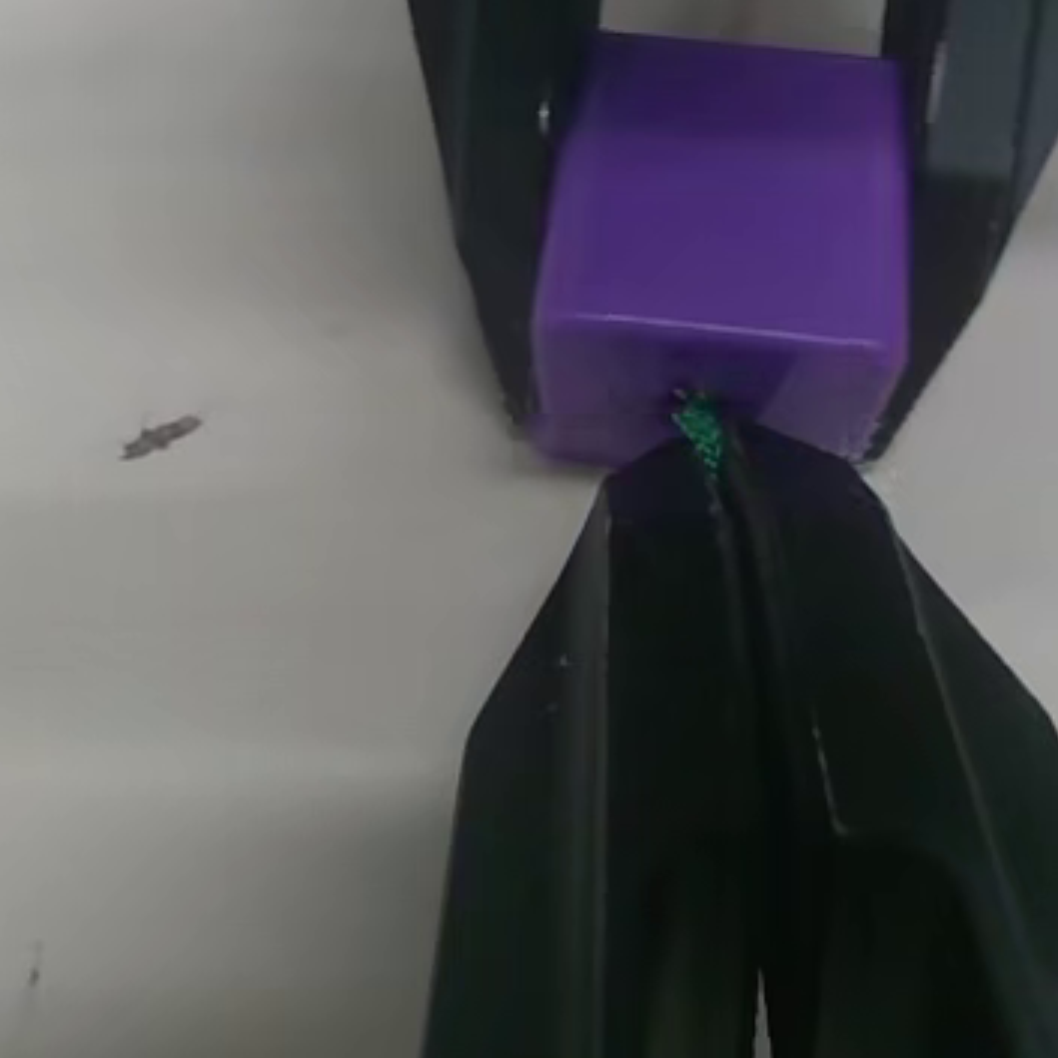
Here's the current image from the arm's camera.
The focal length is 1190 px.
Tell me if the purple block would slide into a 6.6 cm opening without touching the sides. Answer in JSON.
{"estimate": true}
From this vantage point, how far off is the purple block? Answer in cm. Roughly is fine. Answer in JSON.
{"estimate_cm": 9}
